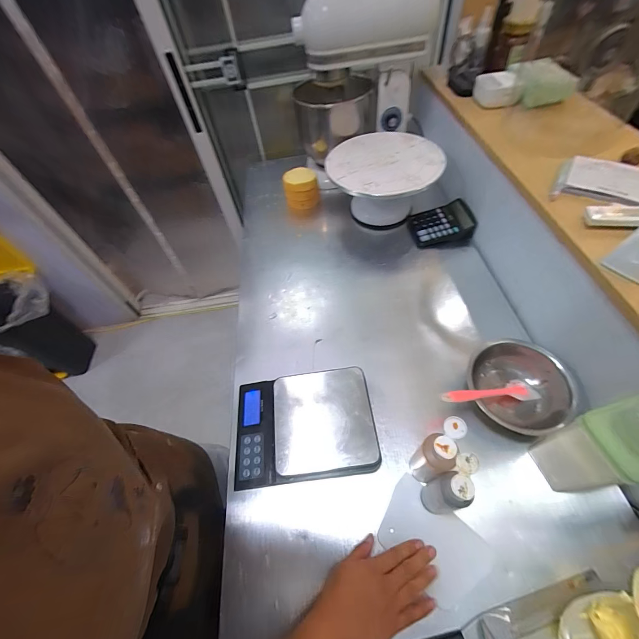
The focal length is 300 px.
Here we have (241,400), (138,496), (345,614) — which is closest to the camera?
(138,496)

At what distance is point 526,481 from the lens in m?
0.469

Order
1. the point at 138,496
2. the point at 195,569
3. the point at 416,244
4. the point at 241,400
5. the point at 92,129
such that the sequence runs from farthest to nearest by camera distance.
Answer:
the point at 92,129, the point at 416,244, the point at 241,400, the point at 195,569, the point at 138,496

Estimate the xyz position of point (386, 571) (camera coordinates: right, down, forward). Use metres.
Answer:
(0.086, 0.325, 0.390)

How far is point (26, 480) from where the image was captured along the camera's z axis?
0.189m

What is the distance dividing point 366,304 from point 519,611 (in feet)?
1.807

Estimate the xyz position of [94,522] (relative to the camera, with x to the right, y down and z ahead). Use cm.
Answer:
(-16.1, 14.5, 21.7)

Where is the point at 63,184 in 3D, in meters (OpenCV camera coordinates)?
(-1.193, -0.629, 1.415)

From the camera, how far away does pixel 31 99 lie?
121.1 cm

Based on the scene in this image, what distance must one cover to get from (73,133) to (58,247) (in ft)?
1.692

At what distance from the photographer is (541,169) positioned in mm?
551

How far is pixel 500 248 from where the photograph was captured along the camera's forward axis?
28.70 inches

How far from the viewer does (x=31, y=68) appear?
1112 millimetres

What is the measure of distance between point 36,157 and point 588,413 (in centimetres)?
204.4

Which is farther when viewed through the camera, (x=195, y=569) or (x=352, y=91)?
(x=352, y=91)

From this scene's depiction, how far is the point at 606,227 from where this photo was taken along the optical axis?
472mm

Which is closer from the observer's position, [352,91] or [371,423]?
[371,423]

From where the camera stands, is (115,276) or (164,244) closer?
(164,244)

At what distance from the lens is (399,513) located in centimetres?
45.6

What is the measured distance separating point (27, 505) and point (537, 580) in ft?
1.868

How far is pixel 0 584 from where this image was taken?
0.513ft

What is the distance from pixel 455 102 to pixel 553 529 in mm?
930

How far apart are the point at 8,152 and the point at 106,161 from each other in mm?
508
